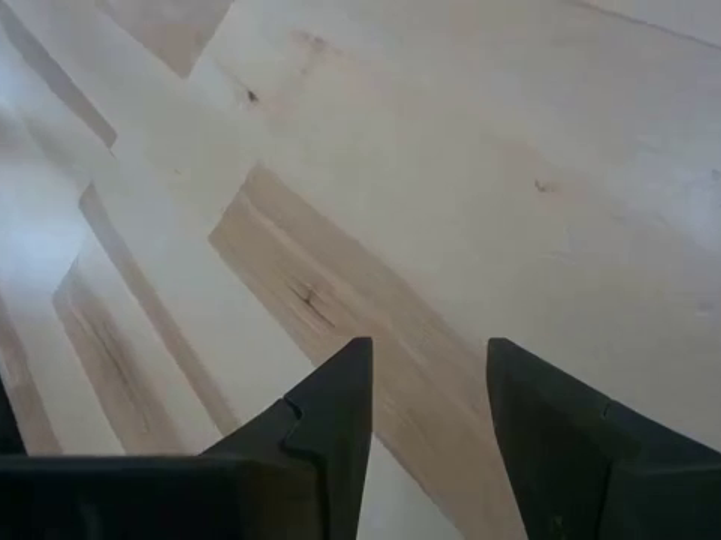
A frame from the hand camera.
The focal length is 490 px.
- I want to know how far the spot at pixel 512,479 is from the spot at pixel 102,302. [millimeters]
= 206
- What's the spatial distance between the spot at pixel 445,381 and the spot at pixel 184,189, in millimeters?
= 144
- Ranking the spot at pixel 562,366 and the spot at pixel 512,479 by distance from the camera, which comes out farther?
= spot at pixel 562,366
